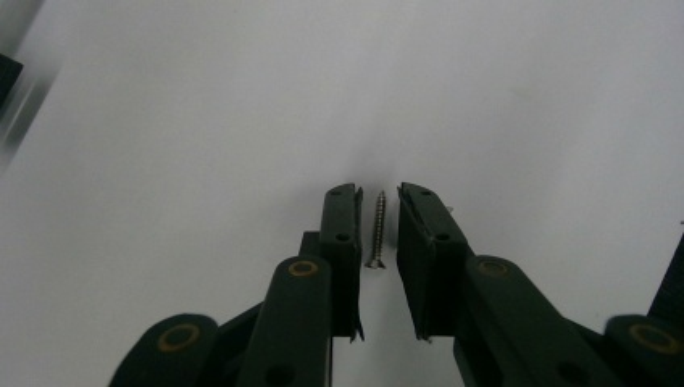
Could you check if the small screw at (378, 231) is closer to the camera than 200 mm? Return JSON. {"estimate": true}
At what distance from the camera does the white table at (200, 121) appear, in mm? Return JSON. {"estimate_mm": 108}
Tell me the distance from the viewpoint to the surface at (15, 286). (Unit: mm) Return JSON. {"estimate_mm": 105}
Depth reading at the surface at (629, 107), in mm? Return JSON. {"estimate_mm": 115}
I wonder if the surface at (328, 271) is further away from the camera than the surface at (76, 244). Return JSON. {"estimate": false}
